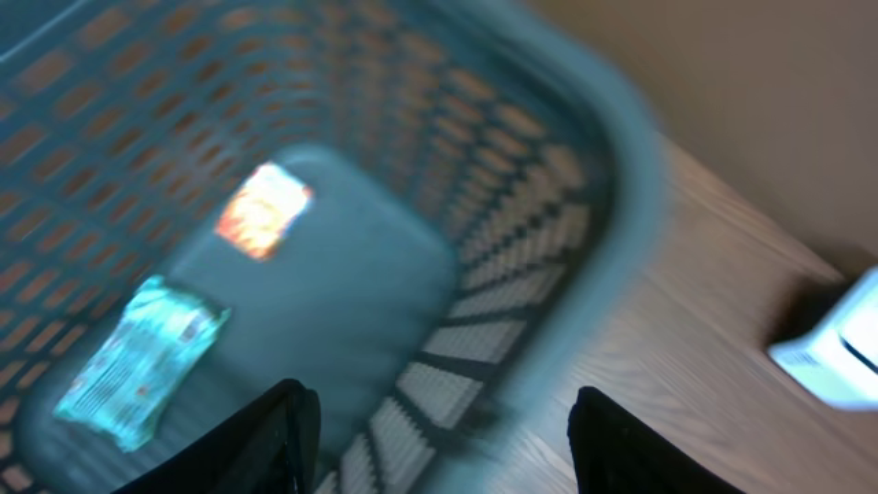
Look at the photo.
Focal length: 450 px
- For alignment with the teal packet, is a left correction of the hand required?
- yep
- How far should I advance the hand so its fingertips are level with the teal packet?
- 201mm
